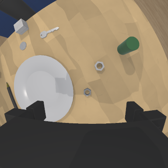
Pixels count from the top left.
From the viewpoint, the pen @ <11, 96> is farther than the cylinder @ <128, 45> by approximately 9.3 cm.
Judging by eye, the nut @ <85, 94> is 22.9 cm from the camera.
The camera is separated from the plate @ <44, 86> by 23.7 cm.
The z-distance from the camera to the key @ <45, 33> is 21.8 cm.
